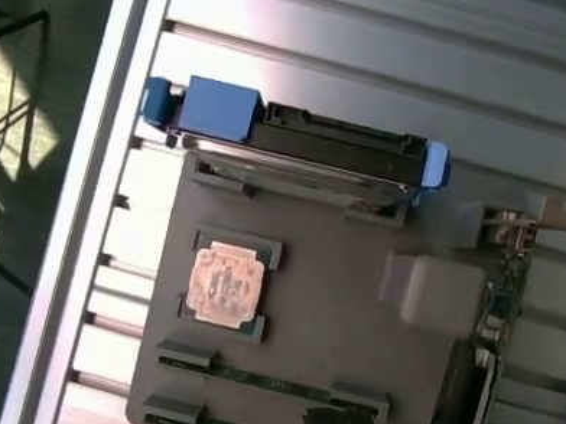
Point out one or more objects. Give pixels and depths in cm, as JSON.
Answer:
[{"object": "blue-framed hard drive", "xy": [305, 144], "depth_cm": 21.5}, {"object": "tray", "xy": [334, 303], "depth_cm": 35.6}]

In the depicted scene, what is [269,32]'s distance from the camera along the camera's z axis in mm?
376

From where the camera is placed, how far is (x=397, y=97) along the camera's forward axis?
36.7 cm

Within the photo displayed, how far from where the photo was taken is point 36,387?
0.38 m

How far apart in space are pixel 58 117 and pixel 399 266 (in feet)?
3.54

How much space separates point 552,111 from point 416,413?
21.1 centimetres

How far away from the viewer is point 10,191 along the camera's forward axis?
4.041 feet

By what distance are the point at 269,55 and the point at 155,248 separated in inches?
5.79

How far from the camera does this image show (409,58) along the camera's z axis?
0.37 m

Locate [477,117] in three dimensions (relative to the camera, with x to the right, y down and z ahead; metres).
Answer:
(0.125, -0.061, 0.364)

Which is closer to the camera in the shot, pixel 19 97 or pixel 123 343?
pixel 123 343

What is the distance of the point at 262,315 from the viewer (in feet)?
1.17

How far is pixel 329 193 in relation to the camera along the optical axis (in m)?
0.27

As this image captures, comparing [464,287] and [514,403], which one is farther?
[514,403]

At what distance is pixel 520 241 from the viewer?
0.28 meters

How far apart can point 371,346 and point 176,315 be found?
0.12 meters

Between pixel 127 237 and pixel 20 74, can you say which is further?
pixel 20 74

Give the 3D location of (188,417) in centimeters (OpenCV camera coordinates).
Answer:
(-5.7, 12.4, 33.8)
